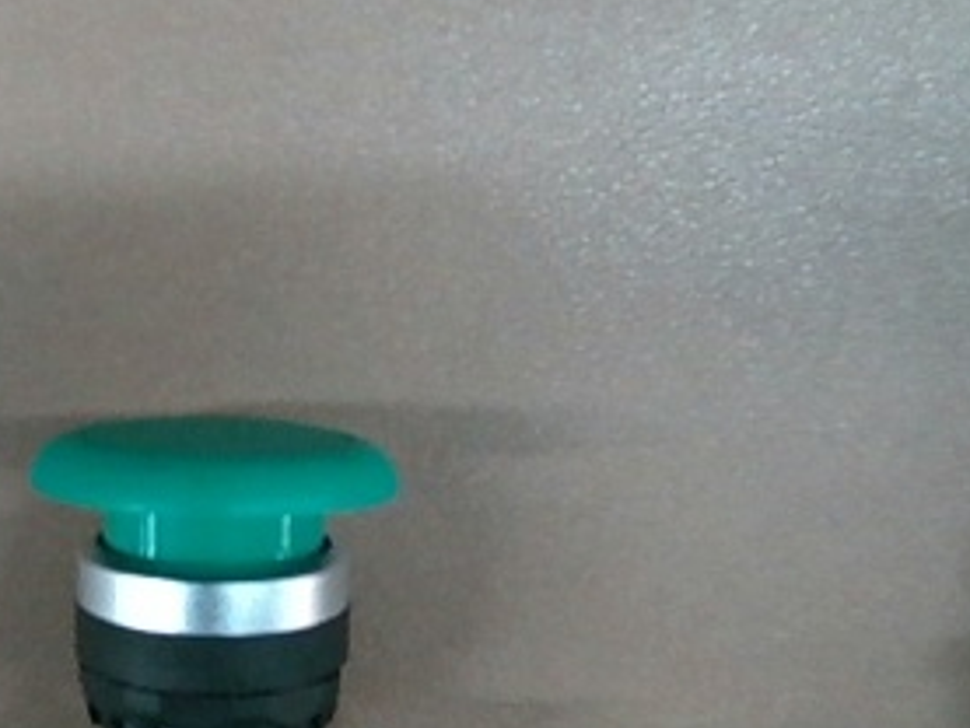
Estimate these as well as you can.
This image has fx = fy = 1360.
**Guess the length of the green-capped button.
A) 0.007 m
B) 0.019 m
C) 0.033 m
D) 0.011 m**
C

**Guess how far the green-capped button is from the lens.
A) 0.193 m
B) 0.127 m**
B

